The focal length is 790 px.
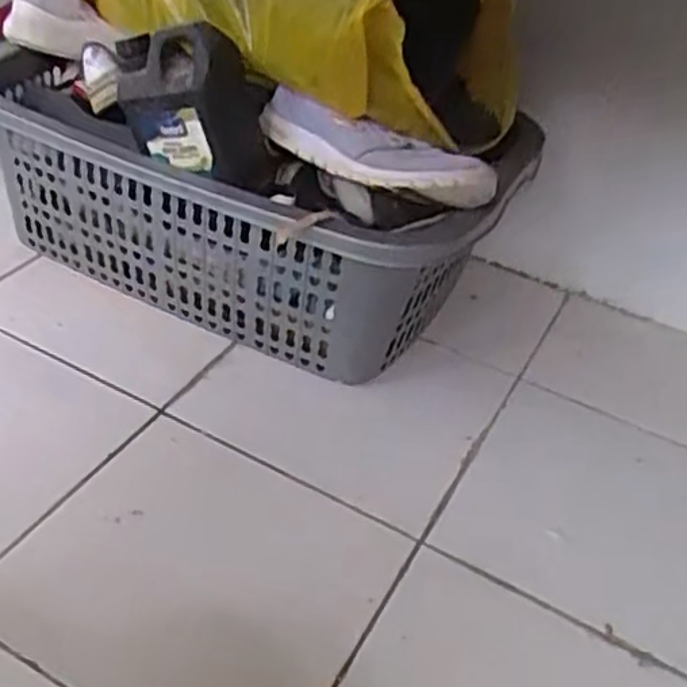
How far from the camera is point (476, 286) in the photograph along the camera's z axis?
3.470ft

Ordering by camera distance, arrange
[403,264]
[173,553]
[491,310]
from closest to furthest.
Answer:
[173,553]
[403,264]
[491,310]

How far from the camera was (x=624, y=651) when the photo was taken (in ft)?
2.21

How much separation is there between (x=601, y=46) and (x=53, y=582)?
706mm

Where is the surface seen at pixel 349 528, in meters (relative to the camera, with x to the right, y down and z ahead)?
(0.005, 0.175, 0.731)

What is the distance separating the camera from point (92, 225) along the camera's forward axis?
2.909 feet

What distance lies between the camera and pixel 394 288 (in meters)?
0.78

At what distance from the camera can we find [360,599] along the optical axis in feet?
2.21

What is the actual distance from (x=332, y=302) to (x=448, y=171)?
0.552 feet

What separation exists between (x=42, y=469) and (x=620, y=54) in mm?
686

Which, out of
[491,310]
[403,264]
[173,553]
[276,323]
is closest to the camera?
[173,553]

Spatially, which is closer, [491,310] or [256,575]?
[256,575]

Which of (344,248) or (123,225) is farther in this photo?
(123,225)

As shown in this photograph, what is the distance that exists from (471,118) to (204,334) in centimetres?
35.9

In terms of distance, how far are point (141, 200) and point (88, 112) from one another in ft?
0.49

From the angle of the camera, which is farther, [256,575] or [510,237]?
[510,237]

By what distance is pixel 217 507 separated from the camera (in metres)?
0.72

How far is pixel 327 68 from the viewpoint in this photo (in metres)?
0.73

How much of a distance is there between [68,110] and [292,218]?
0.33m

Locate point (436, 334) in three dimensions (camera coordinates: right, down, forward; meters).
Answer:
(0.108, -0.007, 0.984)

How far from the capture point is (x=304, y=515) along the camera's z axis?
0.73 metres

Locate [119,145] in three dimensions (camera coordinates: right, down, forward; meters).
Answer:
(-0.227, -0.196, 0.796)

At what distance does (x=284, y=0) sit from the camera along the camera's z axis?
2.333 ft
